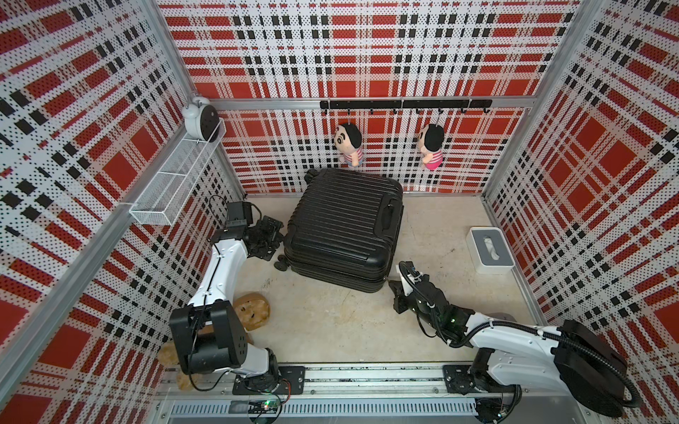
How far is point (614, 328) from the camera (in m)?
0.673
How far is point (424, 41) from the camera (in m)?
0.786
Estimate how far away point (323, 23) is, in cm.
74.7
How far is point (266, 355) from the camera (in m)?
0.655
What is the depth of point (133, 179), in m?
0.671
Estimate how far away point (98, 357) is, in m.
0.573
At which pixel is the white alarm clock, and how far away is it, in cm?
(202, 119), 79.5 cm
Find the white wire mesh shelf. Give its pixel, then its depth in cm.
(164, 199), 70.5 cm
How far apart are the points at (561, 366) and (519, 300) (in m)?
0.557
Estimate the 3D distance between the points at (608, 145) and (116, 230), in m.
1.229
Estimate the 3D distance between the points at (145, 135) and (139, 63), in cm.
18.8
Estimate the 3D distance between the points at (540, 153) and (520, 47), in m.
0.358
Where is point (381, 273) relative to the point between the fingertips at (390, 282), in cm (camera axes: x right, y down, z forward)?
-2.8, -3.2, -0.9
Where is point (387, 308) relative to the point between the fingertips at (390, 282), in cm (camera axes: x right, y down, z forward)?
-0.4, 10.2, 5.3
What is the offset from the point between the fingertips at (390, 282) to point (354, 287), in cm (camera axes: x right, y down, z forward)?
-11.5, 3.3, 6.7
